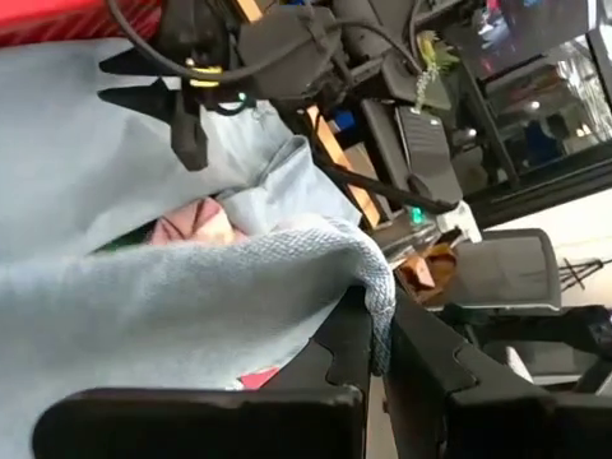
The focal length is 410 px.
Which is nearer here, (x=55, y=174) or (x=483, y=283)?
(x=55, y=174)

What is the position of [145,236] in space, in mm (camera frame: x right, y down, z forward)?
(-168, 8, 443)

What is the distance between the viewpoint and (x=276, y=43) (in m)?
0.317

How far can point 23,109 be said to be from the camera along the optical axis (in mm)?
383

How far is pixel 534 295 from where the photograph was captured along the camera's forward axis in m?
1.225

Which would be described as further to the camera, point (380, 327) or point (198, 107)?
point (198, 107)

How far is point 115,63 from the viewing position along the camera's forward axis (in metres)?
0.401

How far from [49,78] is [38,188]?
0.112 m

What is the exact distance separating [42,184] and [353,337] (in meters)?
0.393

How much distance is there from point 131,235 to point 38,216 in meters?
0.086

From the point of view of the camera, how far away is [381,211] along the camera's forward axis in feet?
3.279

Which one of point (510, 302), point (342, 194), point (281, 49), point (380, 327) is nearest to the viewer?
point (380, 327)

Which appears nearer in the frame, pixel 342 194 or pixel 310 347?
pixel 310 347

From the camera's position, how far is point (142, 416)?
0.118ft

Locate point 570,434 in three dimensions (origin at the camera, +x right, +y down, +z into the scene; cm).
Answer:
(2.2, 1.7, 3.3)

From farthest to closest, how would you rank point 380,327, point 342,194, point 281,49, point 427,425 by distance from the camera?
point 342,194 > point 281,49 > point 380,327 > point 427,425

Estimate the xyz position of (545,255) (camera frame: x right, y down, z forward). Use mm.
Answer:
(813, 89, 1361)

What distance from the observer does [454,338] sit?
73 millimetres

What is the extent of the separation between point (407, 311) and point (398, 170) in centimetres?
98.3

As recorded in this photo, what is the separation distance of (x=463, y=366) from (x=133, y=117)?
0.481 m

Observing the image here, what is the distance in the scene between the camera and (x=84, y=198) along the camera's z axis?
40.1cm

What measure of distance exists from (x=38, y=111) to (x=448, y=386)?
0.447 meters

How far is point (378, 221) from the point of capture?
981mm
